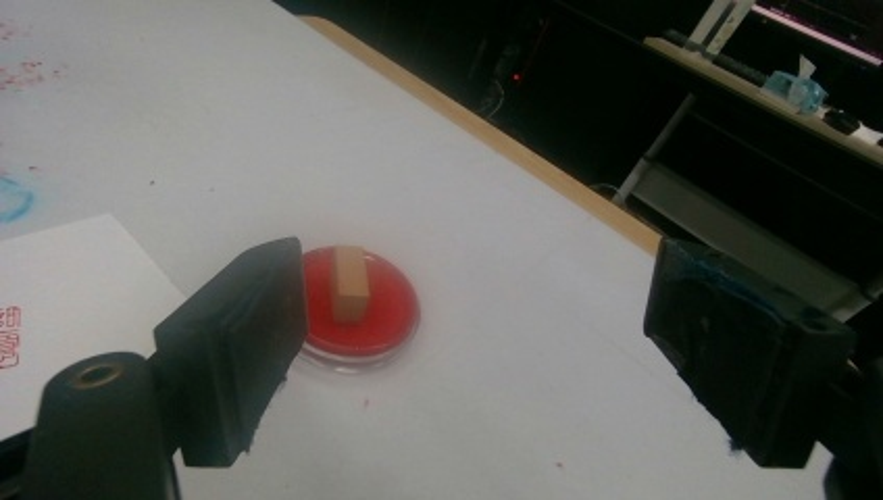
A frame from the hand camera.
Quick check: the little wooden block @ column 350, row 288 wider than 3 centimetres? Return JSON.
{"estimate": false}
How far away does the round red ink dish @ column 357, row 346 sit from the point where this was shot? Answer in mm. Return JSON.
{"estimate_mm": 221}
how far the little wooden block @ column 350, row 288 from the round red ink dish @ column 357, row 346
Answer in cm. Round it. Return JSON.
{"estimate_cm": 3}
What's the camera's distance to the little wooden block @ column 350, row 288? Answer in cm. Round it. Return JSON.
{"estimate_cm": 22}
